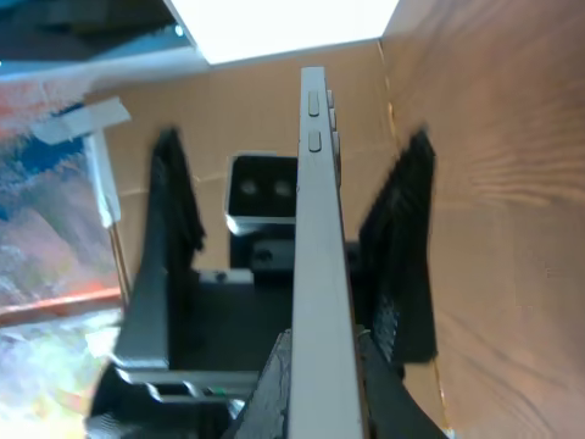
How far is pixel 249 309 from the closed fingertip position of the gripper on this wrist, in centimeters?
7.3

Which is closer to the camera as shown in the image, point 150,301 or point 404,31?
point 150,301

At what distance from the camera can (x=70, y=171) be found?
79.3 centimetres

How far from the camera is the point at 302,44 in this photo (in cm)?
75.6

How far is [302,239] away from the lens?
0.290ft

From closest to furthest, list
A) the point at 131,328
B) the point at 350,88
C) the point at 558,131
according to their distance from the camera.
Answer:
the point at 131,328
the point at 558,131
the point at 350,88

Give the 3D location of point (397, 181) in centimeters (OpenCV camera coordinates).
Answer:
(3.2, -1.2, 11.9)

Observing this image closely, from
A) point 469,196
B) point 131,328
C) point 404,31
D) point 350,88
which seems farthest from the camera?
point 350,88

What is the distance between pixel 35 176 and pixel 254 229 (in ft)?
2.501

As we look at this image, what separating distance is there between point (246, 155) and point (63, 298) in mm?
747

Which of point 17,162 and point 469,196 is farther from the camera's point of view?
point 17,162

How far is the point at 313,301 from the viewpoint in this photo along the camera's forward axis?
75mm

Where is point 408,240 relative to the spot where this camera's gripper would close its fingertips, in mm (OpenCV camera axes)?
(31, -28, 25)

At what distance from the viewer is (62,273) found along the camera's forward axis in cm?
80.4

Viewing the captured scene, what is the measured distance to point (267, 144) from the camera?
0.783 metres

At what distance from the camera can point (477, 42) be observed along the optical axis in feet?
1.341

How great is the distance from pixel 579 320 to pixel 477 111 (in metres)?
0.239

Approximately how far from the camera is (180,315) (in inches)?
6.05

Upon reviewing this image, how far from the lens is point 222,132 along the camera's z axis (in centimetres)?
78.5

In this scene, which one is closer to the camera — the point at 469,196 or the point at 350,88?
the point at 469,196

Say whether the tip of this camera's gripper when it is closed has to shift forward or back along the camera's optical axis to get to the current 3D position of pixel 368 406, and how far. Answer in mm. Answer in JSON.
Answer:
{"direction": "back", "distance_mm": 33}

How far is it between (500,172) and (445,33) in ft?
0.647

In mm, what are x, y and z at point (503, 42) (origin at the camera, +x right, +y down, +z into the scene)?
(201, -168, 361)

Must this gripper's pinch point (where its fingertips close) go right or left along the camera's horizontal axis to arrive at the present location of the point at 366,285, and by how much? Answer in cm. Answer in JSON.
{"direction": "right", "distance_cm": 2.6}

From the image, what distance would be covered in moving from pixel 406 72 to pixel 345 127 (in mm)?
163

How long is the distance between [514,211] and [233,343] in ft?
1.174

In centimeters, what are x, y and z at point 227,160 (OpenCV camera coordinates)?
(-12.7, -11.6, 78.6)
